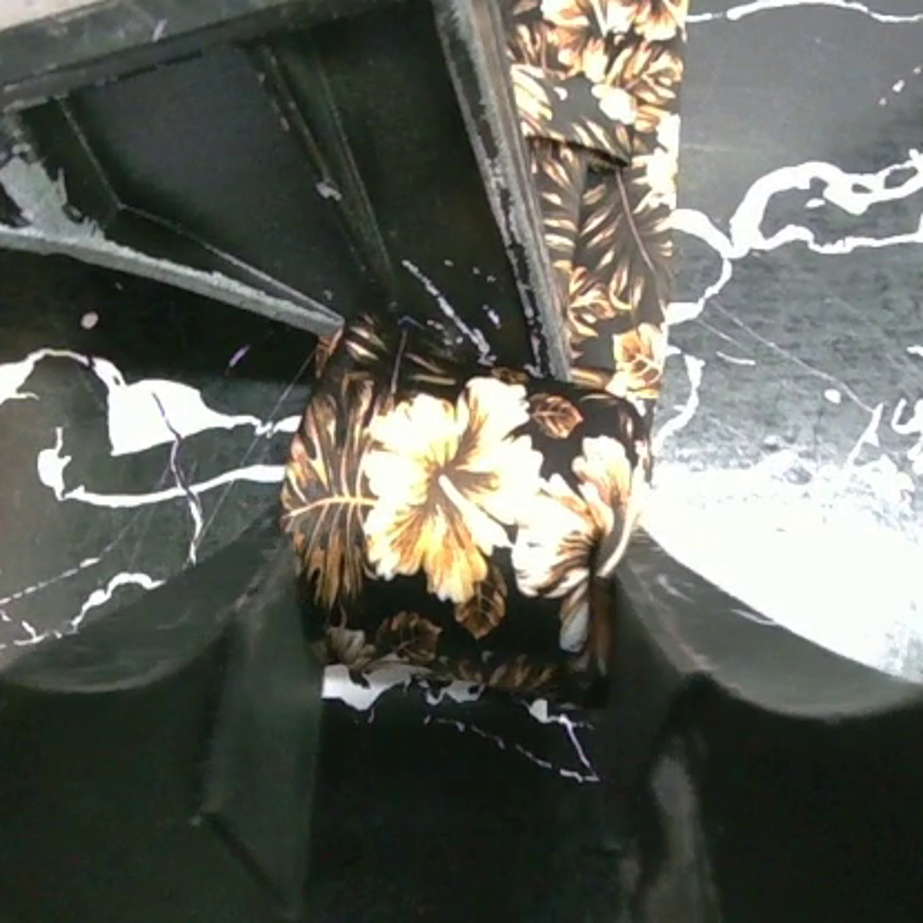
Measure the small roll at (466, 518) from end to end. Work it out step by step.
Real size: about 4.2 cm
Opposite edges: (285, 478), (621, 552)
Size in the image = sqrt((621 - 285)^2 + (552 - 478)^2) = 344 px
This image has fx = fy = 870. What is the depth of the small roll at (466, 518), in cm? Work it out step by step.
Depth = focal length * real size / size in the image = 870 * 4.2 / 344 = 10.6 cm
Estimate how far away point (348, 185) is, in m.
0.11
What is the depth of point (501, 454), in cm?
10.3
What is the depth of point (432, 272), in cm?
12.6
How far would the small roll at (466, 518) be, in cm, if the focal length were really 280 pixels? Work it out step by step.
Depth = focal length * real size / size in the image = 280 * 4.2 / 344 = 3.4 cm
